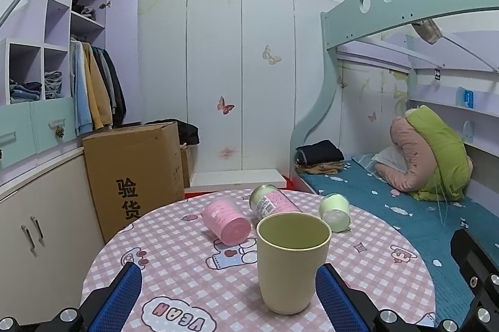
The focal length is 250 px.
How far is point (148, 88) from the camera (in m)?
1.561
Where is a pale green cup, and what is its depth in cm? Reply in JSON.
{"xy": [335, 212], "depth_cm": 40.6}
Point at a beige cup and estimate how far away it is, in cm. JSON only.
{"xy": [290, 263], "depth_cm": 22.0}
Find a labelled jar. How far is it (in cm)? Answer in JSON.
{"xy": [270, 200], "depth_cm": 41.1}
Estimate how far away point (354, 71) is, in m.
1.547
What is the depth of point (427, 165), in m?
1.085
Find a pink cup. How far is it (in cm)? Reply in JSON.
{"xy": [226, 220], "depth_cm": 38.5}
